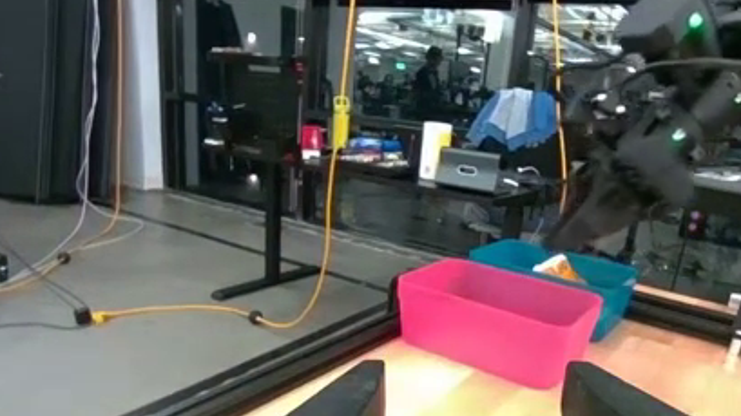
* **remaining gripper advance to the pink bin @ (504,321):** 40.0 cm
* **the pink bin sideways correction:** 6.2 cm to the right
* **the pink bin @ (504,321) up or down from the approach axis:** down
